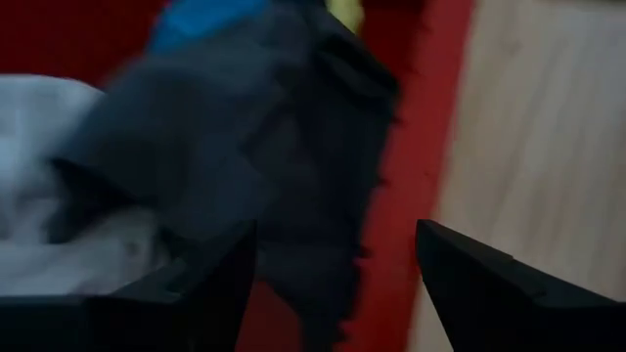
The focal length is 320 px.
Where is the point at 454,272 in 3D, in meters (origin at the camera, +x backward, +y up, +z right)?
(-0.084, -0.025, 0.037)

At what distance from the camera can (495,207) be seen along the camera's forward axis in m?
0.349

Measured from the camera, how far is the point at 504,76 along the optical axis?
422 millimetres

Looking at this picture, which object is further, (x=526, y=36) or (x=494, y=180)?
(x=526, y=36)

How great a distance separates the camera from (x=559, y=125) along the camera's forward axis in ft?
1.234

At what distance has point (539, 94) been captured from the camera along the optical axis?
40.0 cm

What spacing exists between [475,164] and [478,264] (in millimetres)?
340

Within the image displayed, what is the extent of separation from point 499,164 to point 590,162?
0.093 meters

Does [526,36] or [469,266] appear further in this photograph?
[526,36]

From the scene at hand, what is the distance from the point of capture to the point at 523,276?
6.7cm

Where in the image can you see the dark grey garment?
(292, 264)

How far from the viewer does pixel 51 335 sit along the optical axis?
0.117 ft

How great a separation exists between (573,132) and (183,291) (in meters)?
0.459

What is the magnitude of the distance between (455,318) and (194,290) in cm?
6.7

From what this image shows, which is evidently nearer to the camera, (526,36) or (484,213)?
(484,213)

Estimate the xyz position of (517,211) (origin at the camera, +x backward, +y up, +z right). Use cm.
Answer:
(-34.3, -3.5, 22.1)

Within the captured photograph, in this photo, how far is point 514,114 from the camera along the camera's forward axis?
0.395 metres

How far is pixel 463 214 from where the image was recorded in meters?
0.353
